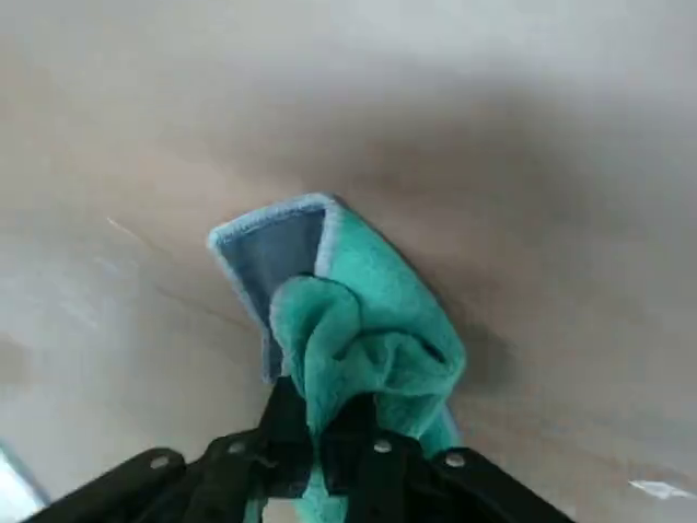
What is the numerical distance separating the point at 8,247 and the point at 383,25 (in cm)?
19.8

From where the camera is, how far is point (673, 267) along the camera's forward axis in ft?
0.433

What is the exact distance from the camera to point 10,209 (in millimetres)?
190

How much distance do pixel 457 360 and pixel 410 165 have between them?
2.68 inches

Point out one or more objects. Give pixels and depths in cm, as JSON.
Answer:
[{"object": "cloth", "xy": [370, 328], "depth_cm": 14.2}]

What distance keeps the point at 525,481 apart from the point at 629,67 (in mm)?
166

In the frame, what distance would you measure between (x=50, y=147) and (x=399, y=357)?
0.526 ft

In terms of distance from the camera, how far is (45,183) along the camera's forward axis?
7.04 inches

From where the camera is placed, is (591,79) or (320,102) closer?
(591,79)

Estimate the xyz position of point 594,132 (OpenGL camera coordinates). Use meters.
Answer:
(0.072, 0.037, -0.122)

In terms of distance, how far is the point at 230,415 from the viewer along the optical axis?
21.2cm

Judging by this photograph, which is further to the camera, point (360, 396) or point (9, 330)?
point (9, 330)

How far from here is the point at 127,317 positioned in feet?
0.658

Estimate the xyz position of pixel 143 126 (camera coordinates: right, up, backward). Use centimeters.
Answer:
(-7.6, 5.0, -15.6)

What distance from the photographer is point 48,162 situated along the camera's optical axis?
174 mm

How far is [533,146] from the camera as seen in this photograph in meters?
0.127

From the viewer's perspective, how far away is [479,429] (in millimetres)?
178

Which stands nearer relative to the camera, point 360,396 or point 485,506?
point 485,506
